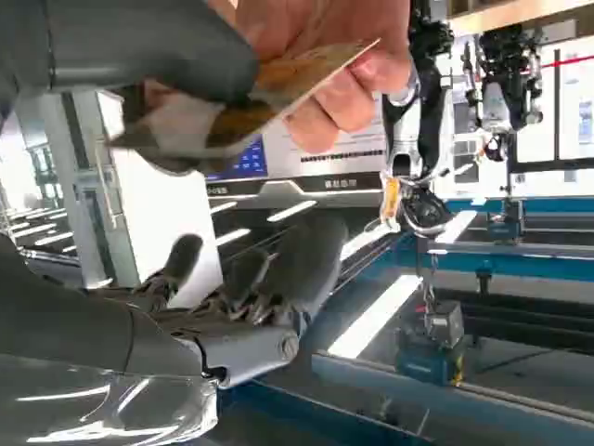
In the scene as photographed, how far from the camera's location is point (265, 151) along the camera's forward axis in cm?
801.7

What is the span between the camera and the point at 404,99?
1565 millimetres

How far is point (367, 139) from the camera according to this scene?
718.3 cm

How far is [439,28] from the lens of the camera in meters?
1.868

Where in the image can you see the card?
[303, 75]

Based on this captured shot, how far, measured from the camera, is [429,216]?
193.0 centimetres
